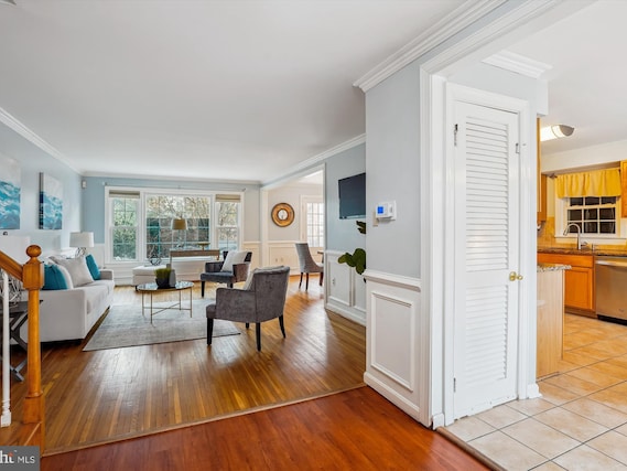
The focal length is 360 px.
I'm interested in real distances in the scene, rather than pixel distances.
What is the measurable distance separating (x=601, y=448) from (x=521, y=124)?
2019 millimetres

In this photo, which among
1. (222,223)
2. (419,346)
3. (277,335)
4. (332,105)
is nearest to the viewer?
(419,346)

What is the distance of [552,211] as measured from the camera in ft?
18.9

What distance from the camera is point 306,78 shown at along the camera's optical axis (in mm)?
2784

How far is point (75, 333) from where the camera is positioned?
366 cm

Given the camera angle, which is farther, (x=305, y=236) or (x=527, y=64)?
(x=305, y=236)

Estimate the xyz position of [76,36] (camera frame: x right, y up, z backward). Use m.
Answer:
(-1.44, 1.20, -2.17)

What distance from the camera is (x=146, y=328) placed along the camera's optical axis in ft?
14.2

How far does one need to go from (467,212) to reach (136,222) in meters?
7.27

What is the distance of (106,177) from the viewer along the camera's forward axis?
24.3 ft

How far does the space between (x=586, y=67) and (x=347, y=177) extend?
9.06 feet

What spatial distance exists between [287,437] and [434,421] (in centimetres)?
90

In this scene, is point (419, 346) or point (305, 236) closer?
point (419, 346)

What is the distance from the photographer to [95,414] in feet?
7.63

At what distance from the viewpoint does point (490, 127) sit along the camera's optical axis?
2.34 m

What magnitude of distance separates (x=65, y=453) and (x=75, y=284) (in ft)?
10.5

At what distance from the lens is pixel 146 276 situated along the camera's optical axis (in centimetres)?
664

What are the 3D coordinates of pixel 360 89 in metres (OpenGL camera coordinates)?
(0.40, 1.23, -2.99)

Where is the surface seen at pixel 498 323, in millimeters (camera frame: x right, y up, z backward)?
(1247, -593, -2382)

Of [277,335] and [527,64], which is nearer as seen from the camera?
[527,64]

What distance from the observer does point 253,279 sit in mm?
3609

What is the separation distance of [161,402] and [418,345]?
1803 millimetres

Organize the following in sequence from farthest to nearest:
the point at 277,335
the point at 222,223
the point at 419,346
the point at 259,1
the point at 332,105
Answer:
1. the point at 222,223
2. the point at 277,335
3. the point at 332,105
4. the point at 419,346
5. the point at 259,1
